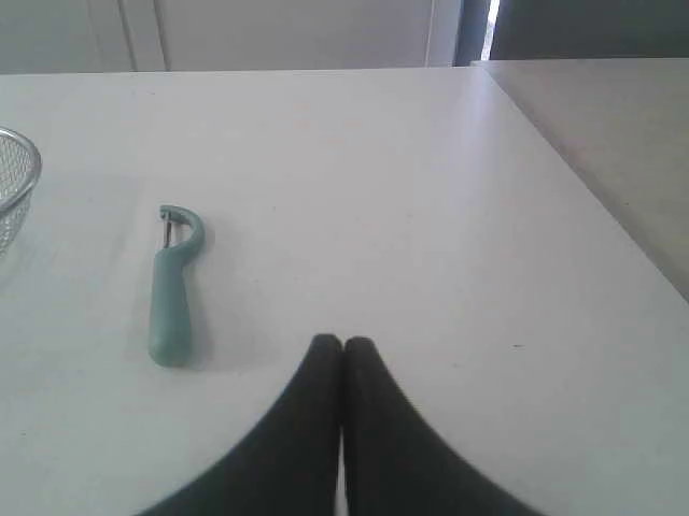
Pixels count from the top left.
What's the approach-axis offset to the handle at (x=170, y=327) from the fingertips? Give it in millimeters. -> 171 mm
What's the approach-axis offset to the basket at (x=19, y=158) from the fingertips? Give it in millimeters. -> 303 mm
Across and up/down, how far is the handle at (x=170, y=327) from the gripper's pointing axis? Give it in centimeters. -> 9.8 cm left and 8.7 cm down
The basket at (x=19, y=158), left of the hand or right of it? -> Left
